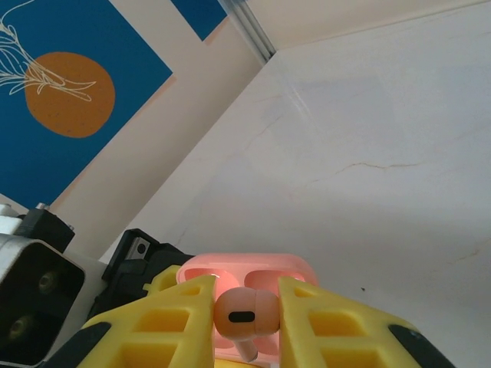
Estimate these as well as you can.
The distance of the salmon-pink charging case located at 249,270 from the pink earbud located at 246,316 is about 0.032 meters.
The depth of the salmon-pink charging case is 0.112 meters.
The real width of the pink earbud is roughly 0.017 meters.
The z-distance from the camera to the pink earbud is 0.080 meters.
